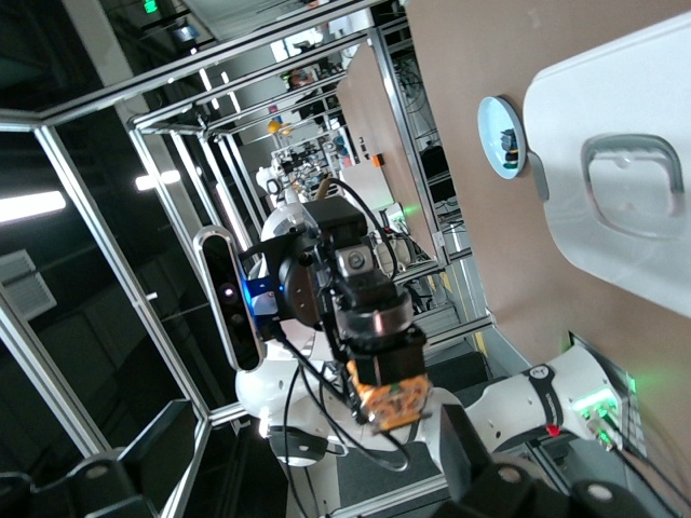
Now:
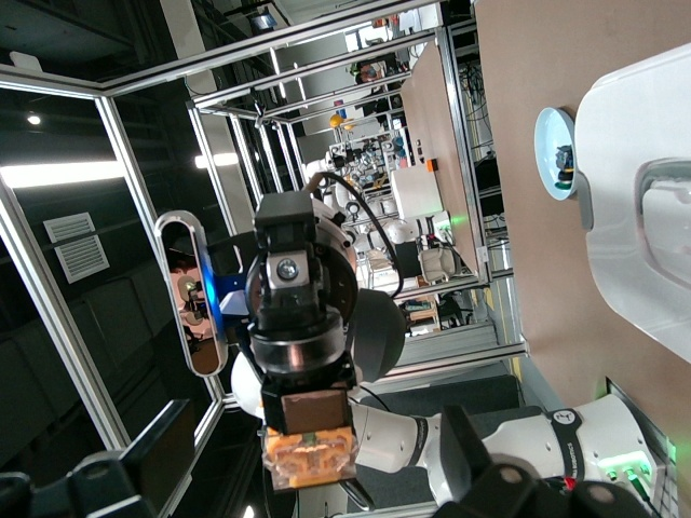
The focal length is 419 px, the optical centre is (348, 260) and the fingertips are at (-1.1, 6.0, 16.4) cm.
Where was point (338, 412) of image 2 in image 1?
[416, 364]
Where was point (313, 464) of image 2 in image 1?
[399, 408]
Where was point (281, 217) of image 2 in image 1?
[340, 219]
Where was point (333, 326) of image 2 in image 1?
[405, 299]
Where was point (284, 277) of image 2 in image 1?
[354, 266]
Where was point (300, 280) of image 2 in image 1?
[368, 266]
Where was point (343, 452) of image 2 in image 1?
[421, 396]
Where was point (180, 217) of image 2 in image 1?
[214, 231]
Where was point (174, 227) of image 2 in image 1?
[213, 238]
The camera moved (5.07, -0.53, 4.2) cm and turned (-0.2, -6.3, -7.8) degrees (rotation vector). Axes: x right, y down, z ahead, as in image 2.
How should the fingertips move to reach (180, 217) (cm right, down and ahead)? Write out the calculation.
Same point in image 1: (214, 231)
Lens distortion: small
With the camera's turn undone = (214, 231) rotated by (0.2, 6.3, 7.8) degrees = (268, 216)
Disparity in x = 268 − 180 = 88 px
Pixels from centre = 268 − 348 = -80 px
Depth = (focal length × move right − pixels from centre × move ahead) / disparity = (419 × 5.07 − (-80) × 4.2) / 88 = (2124.33 − (-336)) / 88 = 2460.33 / 88 = 28.0 cm
Right of the camera = (x − centre x) × depth / focal length = (180 − 348) × 28.0 / 419 = -11.2 cm
Down from the camera = (y − centre y) × depth / focal length = (217 − 260) × 28.0 / 419 = -2.9 cm
Offset = (right, down, depth) − fingertips = (-11.2, -2.9, 28.0) − (-1.1, 6.0, 16.4) = (-10.1, -8.9, 11.6) cm
Would closing now pinch that exact spot? no
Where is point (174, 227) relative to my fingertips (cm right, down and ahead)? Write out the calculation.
Same point in image 1: (213, 238)
Lens distortion: small
With the camera's turn undone = (213, 238) rotated by (0.2, 6.3, 7.8) degrees = (266, 223)
Disparity in x = 266 − 174 = 92 px
Pixels from centre = 266 − 348 = -82 px
Depth = (focal length × move right − pixels from centre × move ahead) / disparity = (419 × 5.07 − (-82) × 4.2) / 92 = (2124.33 − (-344.4)) / 92 = 2468.73 / 92 = 26.8 cm
Right of the camera = (x − centre x) × depth / focal length = (174 − 348) × 26.8 / 419 = -11.1 cm
Down from the camera = (y − centre y) × depth / focal length = (227 − 260) × 26.8 / 419 = -2.1 cm
Offset = (right, down, depth) − fingertips = (-11.1, -2.1, 26.8) − (-1.1, 6.0, 16.4) = (-10.0, -8.1, 10.4) cm
Would closing now pinch that exact spot? no
